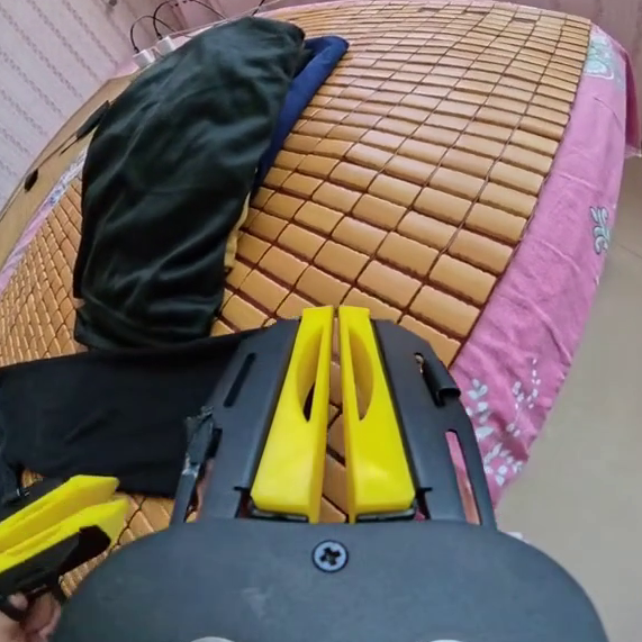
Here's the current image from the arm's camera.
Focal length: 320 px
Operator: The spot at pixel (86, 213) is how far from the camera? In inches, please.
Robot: Estimated at 10.1 in.
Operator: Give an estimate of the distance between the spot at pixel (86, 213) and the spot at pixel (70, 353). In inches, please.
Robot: About 6.6 in, straight-line.
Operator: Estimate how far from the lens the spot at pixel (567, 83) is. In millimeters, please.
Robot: It's about 194 mm away.
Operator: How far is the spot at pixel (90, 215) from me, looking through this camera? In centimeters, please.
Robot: Estimated at 25.2 cm.
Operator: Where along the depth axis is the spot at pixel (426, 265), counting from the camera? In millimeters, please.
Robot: The camera is 192 mm from the spot at pixel (426, 265).
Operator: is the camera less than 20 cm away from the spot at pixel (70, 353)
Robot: No
